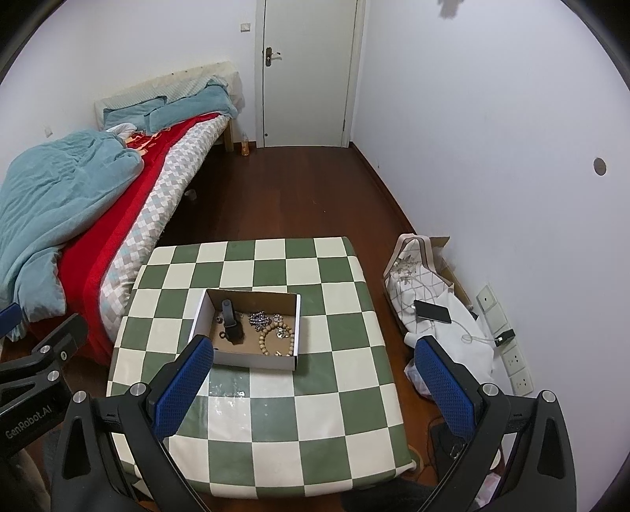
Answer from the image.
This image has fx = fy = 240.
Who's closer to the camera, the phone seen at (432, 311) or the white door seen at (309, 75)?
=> the phone
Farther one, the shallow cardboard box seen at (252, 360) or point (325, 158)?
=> Point (325, 158) is the more distant one.
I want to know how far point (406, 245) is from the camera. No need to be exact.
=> Looks like 85 centimeters.
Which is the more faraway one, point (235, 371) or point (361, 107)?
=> Probably point (361, 107).
